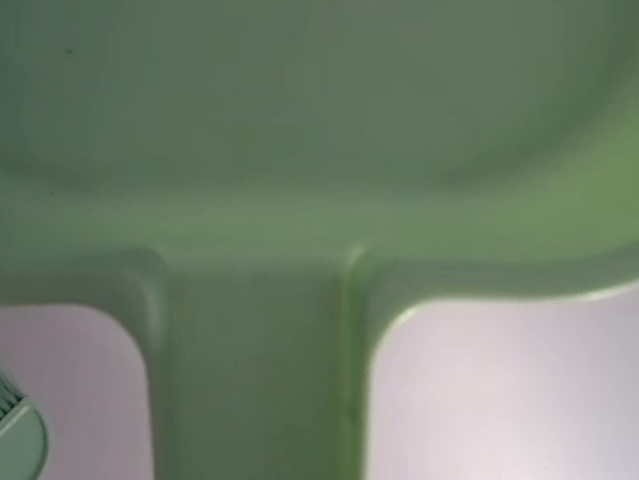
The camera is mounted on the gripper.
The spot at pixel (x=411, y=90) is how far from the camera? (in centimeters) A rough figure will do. Approximately 10 centimetres.
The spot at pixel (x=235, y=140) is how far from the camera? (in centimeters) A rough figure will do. Approximately 10 centimetres.
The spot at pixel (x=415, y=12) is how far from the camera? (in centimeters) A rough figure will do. Approximately 10 centimetres.
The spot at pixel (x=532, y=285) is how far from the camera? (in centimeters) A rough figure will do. Approximately 8 centimetres.
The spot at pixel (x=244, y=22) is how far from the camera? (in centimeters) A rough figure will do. Approximately 10 centimetres.
